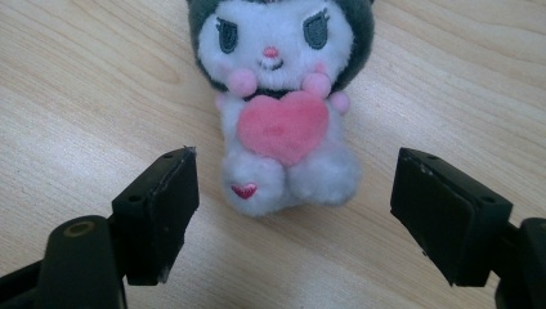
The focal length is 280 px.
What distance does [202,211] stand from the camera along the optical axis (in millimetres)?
139

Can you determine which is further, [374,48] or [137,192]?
[374,48]

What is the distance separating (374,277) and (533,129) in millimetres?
120

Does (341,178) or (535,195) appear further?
(535,195)

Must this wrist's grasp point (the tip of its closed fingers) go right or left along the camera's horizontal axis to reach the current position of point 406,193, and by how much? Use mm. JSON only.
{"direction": "right", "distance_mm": 34}

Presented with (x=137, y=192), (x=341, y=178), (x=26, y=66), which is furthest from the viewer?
(x=26, y=66)

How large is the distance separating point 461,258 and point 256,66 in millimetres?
82

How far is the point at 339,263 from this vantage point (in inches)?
5.65

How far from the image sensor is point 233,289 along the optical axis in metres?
0.140

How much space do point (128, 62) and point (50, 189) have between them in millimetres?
72

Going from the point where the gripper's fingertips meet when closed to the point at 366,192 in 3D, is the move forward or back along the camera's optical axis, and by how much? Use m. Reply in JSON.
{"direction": "forward", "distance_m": 0.033}

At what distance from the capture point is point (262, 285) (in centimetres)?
14.1

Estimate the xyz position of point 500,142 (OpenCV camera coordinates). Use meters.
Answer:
(0.124, -0.007, 0.151)

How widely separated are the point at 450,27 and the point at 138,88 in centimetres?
16.6

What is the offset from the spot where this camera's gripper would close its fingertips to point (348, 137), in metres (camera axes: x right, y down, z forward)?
(0.030, -0.015, 0.033)

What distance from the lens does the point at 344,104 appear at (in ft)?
0.359

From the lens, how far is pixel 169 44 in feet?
0.457

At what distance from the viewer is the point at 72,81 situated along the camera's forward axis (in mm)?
136

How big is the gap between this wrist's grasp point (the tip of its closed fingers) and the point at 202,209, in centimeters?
5.5

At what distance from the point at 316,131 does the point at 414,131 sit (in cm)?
8.3

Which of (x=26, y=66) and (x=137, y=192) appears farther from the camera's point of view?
(x=26, y=66)

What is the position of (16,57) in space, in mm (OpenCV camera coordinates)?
(-123, -47, 134)

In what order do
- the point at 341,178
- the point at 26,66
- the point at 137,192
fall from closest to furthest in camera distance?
the point at 137,192 → the point at 341,178 → the point at 26,66

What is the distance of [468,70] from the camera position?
150 millimetres

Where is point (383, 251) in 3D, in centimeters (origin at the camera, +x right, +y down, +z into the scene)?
(5.8, 5.1, 14.5)

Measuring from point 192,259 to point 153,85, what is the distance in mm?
88

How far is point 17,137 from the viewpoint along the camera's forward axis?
13.4cm
